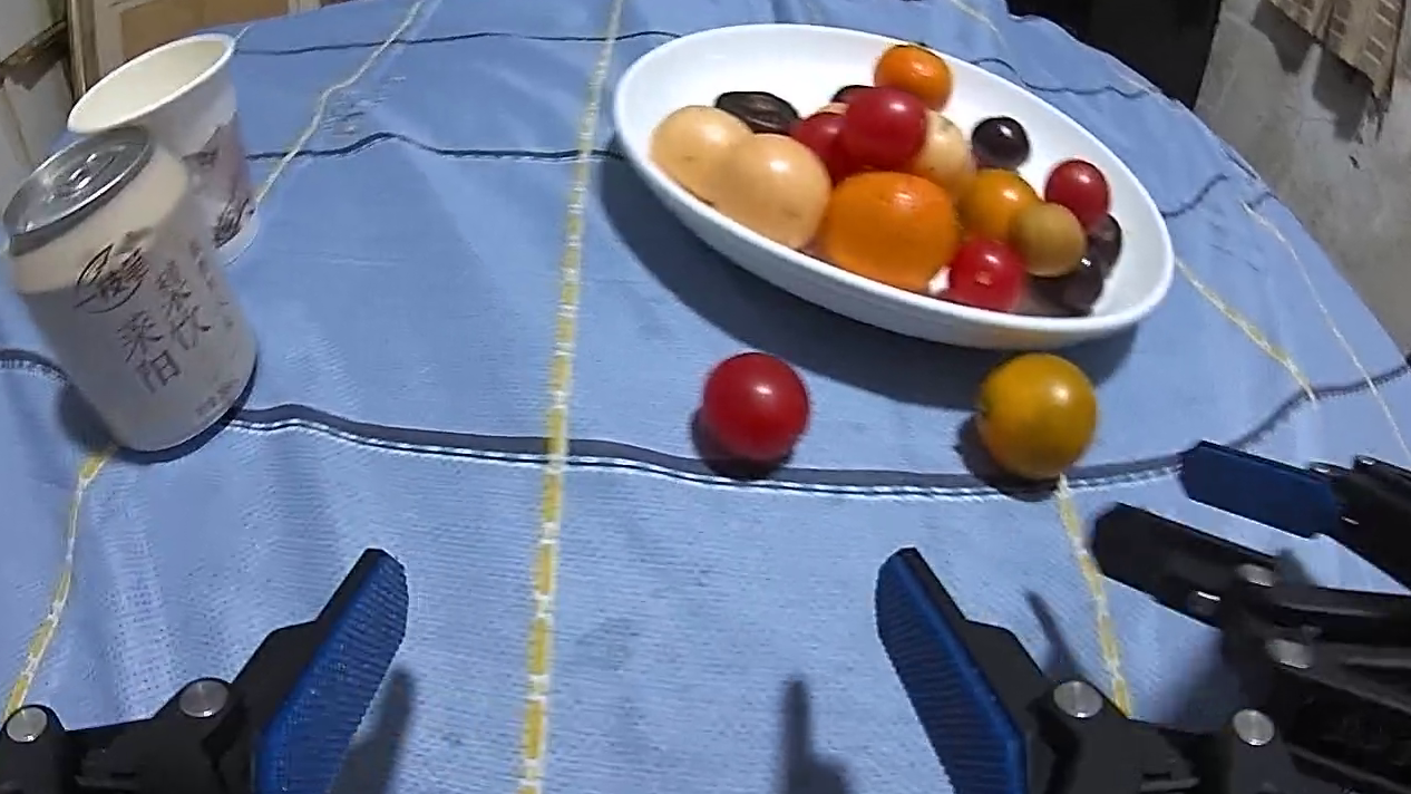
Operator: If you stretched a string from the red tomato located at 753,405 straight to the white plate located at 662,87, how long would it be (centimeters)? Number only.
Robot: 18.5
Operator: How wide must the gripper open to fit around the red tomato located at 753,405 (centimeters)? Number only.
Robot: 2.8
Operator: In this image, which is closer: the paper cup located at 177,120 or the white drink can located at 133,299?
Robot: white drink can
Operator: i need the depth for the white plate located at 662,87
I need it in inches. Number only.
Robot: 11.6
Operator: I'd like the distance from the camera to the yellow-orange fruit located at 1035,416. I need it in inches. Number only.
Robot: 6.7
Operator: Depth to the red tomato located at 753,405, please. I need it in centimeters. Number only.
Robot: 17.5
